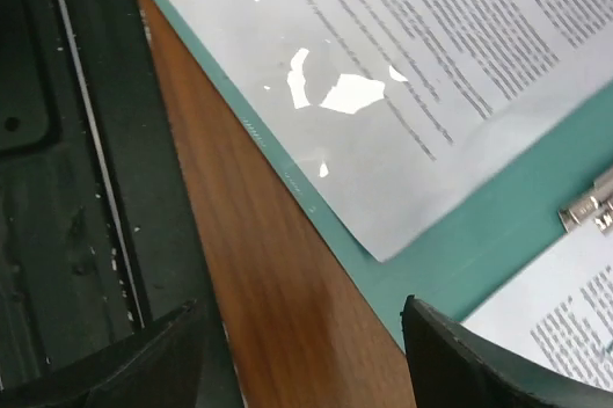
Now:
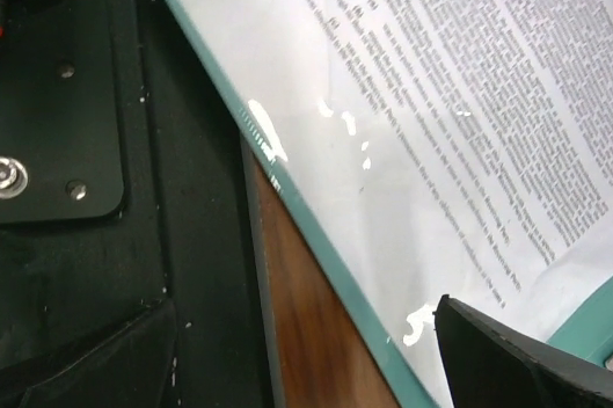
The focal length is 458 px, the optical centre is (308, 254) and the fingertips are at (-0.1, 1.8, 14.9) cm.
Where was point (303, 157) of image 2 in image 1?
[227, 44]
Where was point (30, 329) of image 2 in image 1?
[2, 235]
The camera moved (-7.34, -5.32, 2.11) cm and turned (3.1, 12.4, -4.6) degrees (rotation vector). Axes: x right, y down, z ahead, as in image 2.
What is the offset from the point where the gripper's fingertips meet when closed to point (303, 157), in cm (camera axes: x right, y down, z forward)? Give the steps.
Match in image 1: (227, 44)
Lens distortion: small
Corrected for the turn = (227, 44) rotated by (-3.1, -12.4, 4.6) degrees = (140, 52)
Parallax in x = 140 − 303 = -163 px
Pixels from centre = 140 − 308 = -168 px
Depth = (focal length × move right − pixels from centre × move ahead) / parallax = (458 × (-7.34) − (-168) × 2.11) / (-163) = (-3361.72 − (-354.48)) / (-163) = -3007.24 / (-163) = 18.4 cm
Right of the camera = (x − centre x) × depth / focal length = (303 − 308) × 18.4 / 458 = -0.2 cm
Down from the camera = (y − centre y) × depth / focal length = (157 − 254) × 18.4 / 458 = -3.9 cm
From the fingertips = (right, down, depth) − fingertips = (-0.2, -3.9, 18.4) − (-0.1, 1.8, 14.9) = (-0.1, -5.7, 3.5) cm
Between the fingers? no
